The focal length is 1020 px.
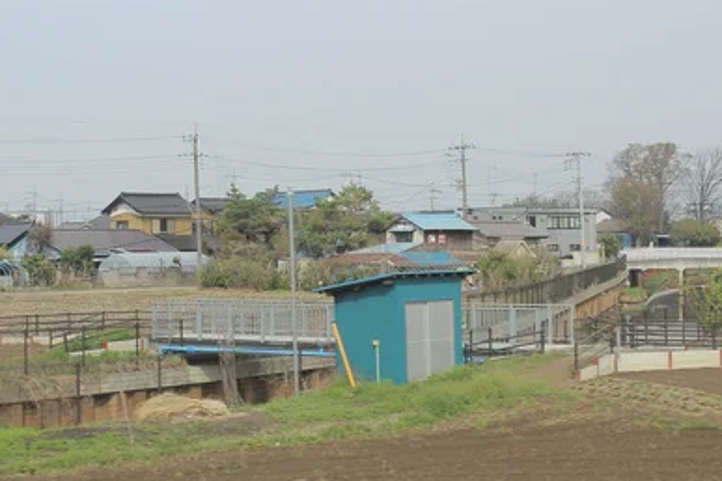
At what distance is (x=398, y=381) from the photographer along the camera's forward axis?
900 inches

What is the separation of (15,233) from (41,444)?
52136 millimetres

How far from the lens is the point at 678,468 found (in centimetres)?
1306

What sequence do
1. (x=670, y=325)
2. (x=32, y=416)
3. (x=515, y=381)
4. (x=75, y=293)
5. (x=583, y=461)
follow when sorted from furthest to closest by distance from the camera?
(x=75, y=293) → (x=670, y=325) → (x=32, y=416) → (x=515, y=381) → (x=583, y=461)

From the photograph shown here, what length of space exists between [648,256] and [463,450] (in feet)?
212

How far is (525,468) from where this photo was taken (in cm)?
1341

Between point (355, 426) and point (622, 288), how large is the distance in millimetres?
57475

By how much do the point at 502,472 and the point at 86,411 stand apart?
1544 cm

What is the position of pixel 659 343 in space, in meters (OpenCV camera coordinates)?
(8.06, 2.80, 27.26)

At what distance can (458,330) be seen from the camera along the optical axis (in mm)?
24013

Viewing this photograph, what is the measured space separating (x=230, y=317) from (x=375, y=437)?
40.2 ft

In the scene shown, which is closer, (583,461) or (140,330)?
(583,461)

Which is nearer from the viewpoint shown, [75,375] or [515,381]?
[515,381]

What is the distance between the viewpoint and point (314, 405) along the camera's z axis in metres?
20.2

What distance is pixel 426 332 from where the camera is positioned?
23245 millimetres

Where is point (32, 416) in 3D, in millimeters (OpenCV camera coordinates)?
(-7774, 4181, 24851)

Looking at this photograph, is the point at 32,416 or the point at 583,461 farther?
the point at 32,416

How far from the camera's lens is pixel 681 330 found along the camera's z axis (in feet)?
91.2

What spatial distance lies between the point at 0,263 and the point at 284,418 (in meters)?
41.6

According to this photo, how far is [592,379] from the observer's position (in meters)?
21.6

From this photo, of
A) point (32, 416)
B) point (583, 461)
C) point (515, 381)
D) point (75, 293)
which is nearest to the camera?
point (583, 461)

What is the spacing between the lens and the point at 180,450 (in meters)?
16.1

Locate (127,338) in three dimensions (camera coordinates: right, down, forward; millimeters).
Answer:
(-7264, 3056, 32487)
